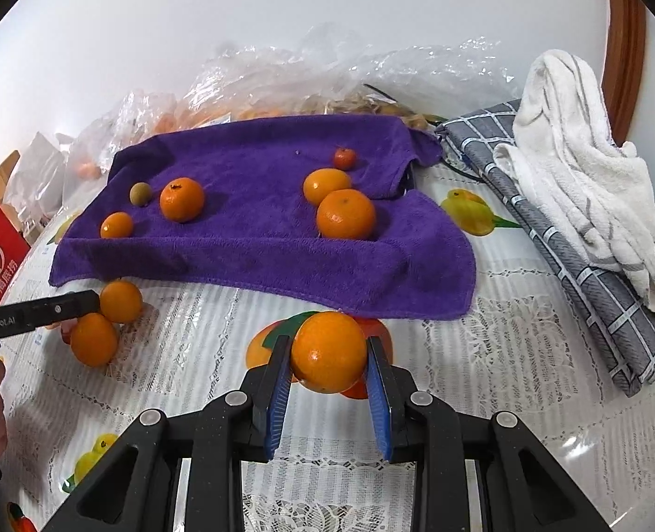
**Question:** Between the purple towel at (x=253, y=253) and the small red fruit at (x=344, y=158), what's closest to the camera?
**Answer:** The closer one is the purple towel.

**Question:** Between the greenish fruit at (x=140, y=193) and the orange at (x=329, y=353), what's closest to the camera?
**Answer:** The closer one is the orange.

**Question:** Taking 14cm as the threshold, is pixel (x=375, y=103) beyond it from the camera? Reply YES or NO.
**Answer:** YES.

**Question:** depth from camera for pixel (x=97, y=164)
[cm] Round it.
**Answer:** Looks like 33cm.

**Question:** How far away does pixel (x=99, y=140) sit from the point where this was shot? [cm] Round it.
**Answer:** The depth is 32cm.

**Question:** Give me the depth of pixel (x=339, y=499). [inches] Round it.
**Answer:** 4in from the camera.

